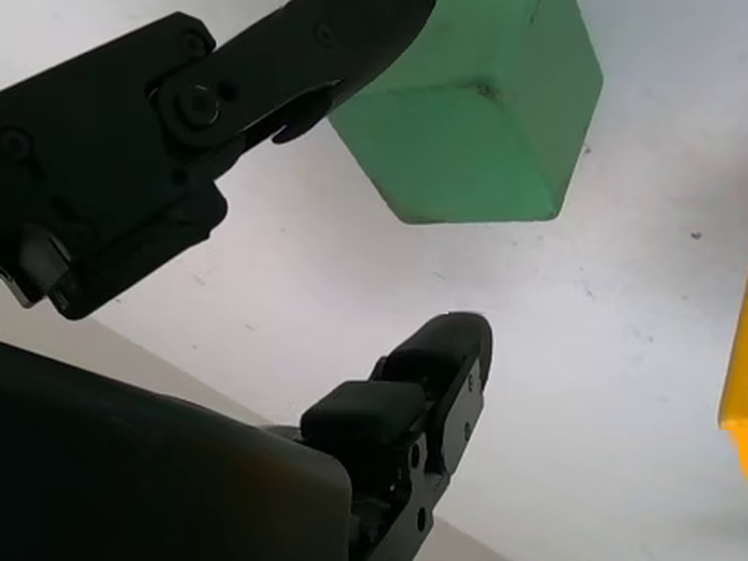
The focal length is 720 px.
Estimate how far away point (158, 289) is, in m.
0.510
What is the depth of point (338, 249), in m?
0.347
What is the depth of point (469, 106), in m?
0.156
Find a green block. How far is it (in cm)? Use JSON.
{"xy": [469, 131], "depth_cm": 16.4}
